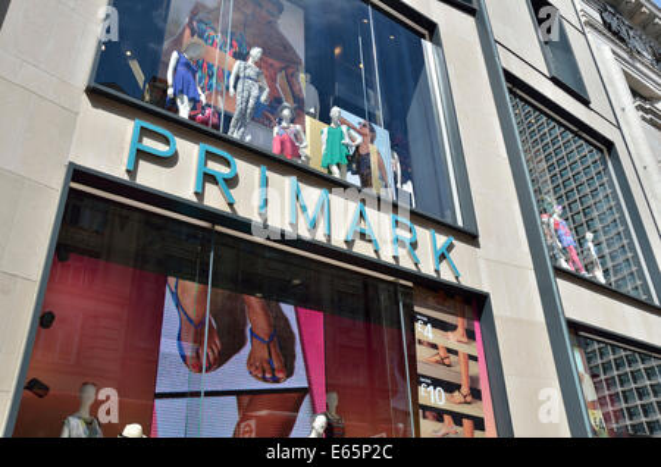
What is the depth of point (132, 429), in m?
4.977
